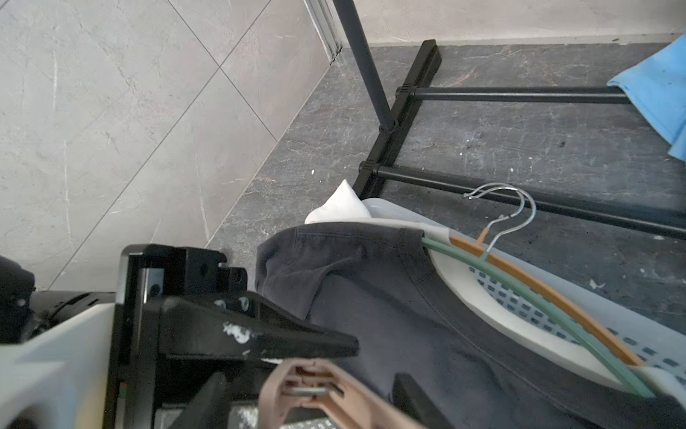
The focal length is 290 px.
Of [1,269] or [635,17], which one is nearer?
[1,269]

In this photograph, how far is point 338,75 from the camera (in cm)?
69.0

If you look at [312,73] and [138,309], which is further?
[312,73]

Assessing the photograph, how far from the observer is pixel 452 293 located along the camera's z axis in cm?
28.2

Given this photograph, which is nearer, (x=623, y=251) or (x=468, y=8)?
(x=623, y=251)

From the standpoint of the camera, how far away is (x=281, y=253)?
0.338m

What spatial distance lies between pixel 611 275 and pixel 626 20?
36.4cm

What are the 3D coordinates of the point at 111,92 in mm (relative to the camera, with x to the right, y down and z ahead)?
(-395, -193, 453)

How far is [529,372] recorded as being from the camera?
0.744 feet

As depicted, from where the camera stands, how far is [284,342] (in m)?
0.111

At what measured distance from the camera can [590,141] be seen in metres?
0.401

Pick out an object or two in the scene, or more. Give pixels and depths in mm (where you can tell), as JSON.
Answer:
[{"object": "clothespin", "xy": [341, 405]}, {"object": "basket", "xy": [505, 299], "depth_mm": 259}]

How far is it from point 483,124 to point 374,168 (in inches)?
6.99

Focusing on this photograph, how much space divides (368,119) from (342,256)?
1.134 ft

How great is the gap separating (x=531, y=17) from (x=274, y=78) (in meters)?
0.504

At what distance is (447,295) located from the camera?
0.924 ft

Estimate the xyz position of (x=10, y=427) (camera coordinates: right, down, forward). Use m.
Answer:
(-0.074, 0.045, 0.055)

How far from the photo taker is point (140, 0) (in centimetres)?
45.0
